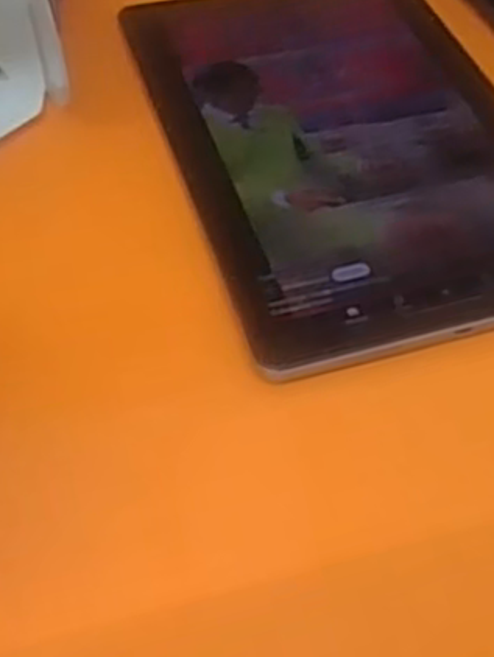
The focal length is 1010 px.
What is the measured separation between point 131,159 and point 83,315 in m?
0.09

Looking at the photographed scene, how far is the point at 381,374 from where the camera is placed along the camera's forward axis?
1.241 feet

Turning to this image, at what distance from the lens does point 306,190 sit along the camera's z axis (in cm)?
43.3

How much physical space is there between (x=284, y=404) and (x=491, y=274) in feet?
0.35

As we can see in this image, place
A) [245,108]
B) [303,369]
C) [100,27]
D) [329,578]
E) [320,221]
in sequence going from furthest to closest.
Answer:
[100,27] → [245,108] → [320,221] → [303,369] → [329,578]

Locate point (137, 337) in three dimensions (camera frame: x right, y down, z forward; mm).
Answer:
(-42, 3, 393)

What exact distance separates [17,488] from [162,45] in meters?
0.24

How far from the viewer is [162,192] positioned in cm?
43.6

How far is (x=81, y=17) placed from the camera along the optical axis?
0.52 m

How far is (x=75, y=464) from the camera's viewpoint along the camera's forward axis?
0.36m

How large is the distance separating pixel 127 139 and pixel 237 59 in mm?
76

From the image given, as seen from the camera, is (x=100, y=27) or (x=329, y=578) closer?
(x=329, y=578)

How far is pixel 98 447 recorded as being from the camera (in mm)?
364

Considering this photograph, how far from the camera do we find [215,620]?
1.111 ft

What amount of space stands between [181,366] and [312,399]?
0.169 feet

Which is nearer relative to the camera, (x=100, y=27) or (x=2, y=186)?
(x=2, y=186)

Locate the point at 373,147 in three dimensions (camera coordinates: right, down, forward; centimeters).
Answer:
(5.7, -8.2, 44.9)

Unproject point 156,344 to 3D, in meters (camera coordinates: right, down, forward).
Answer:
(-0.034, 0.006, 0.391)

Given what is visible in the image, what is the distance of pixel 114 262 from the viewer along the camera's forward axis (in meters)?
0.41

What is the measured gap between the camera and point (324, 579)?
1.121 ft

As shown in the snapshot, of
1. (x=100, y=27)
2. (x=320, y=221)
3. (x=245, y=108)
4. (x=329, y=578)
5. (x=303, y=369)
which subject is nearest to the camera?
(x=329, y=578)

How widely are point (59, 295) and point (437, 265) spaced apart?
153 millimetres

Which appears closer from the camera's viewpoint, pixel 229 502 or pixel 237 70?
pixel 229 502
